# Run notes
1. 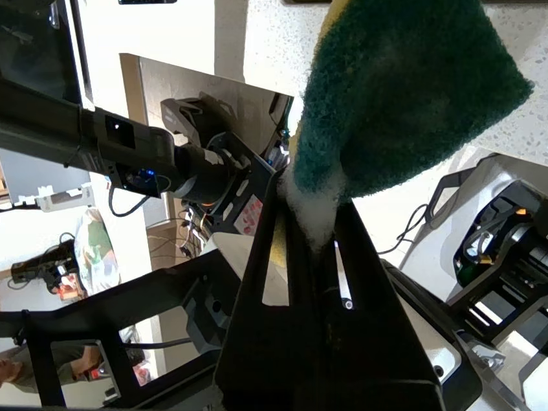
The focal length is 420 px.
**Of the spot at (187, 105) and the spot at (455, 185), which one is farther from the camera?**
the spot at (187, 105)

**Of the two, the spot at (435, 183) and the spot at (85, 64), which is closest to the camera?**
the spot at (435, 183)

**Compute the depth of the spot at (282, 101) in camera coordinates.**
1.9 metres

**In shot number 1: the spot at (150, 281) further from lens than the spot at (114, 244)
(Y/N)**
N

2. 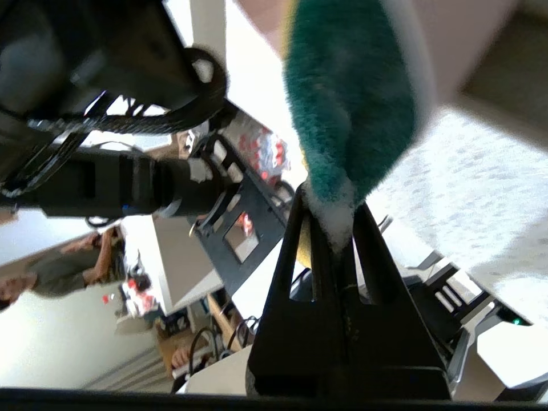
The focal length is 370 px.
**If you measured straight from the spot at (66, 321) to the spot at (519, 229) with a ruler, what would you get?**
4.1 metres

